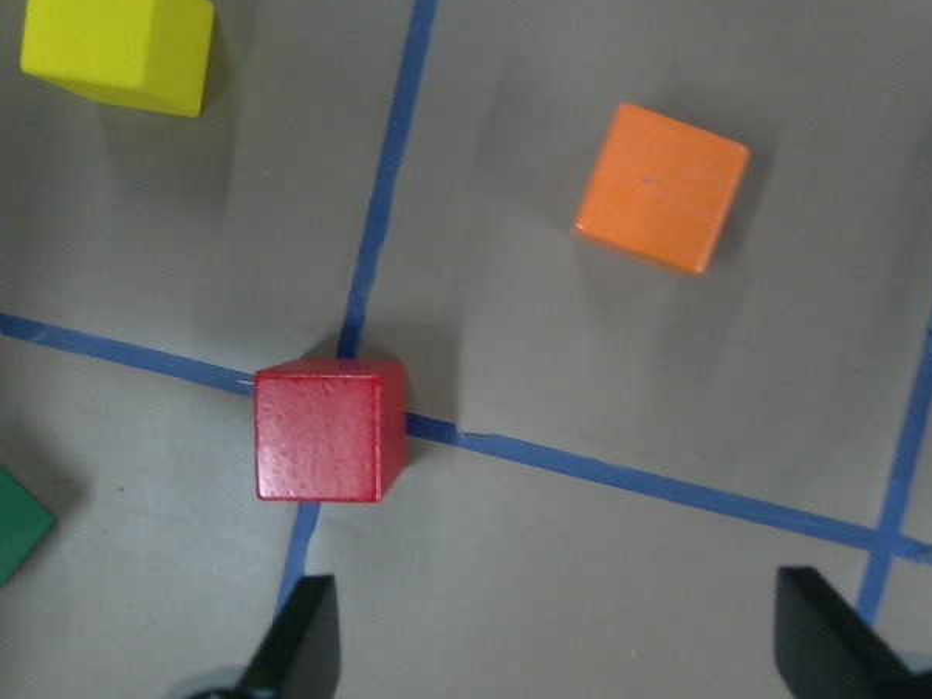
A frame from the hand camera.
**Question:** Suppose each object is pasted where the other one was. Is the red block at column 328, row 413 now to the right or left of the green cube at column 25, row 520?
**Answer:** Left

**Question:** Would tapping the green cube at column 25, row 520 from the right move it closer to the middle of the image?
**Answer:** No

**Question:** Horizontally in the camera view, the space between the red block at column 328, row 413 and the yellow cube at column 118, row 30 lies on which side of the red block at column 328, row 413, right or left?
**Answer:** Left

